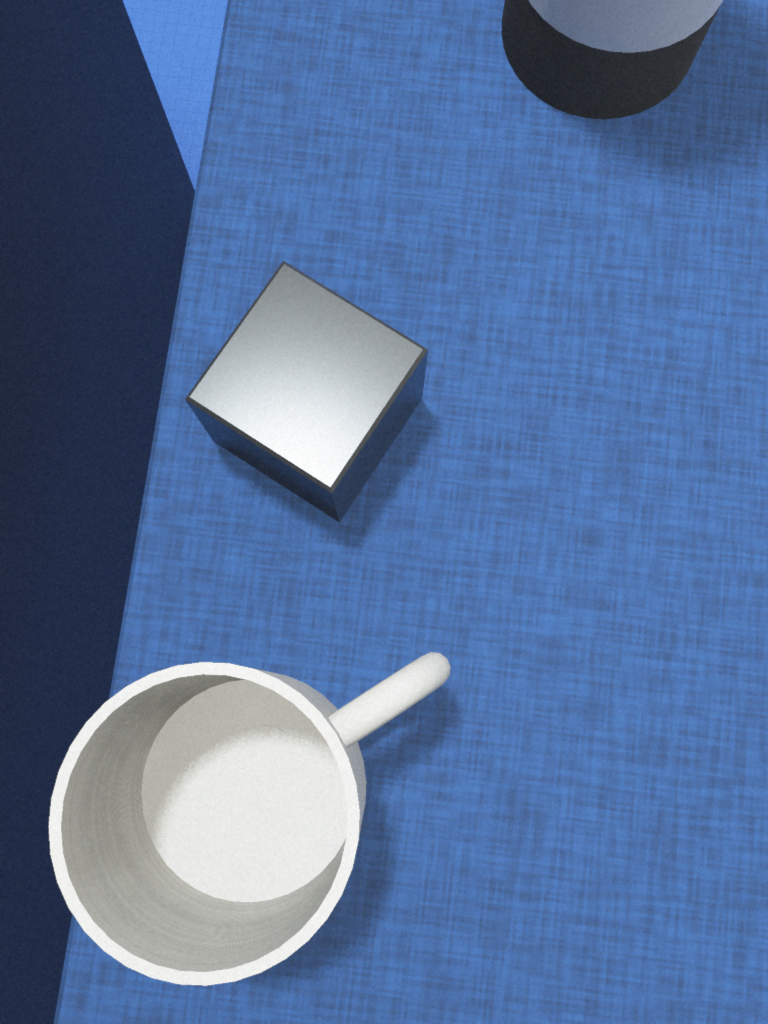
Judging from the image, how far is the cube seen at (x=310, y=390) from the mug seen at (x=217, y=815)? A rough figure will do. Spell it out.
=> Fourteen centimetres
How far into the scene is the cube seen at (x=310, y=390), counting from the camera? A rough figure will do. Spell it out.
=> Thirty centimetres
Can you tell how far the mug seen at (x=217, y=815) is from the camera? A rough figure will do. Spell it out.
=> Thirty-three centimetres
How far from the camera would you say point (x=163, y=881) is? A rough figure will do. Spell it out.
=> Thirty-one centimetres
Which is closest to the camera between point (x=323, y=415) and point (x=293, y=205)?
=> Point (x=323, y=415)
